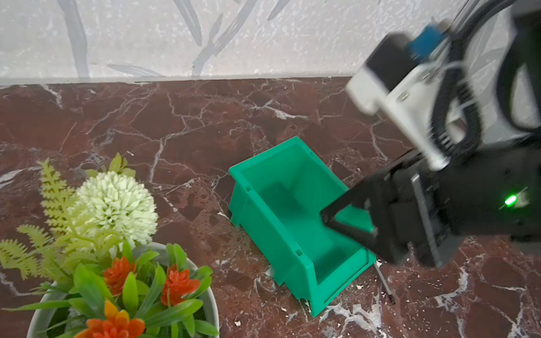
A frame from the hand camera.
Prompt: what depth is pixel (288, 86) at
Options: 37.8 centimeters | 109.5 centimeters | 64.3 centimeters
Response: 64.3 centimeters

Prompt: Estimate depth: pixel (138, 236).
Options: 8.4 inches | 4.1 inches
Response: 8.4 inches

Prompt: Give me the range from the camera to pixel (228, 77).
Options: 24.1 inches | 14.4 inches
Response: 24.1 inches

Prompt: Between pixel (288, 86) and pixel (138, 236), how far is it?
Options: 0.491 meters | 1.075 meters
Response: 0.491 meters

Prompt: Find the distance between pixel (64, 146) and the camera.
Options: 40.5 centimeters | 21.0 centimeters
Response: 40.5 centimeters

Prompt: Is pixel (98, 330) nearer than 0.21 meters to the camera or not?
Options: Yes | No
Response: Yes

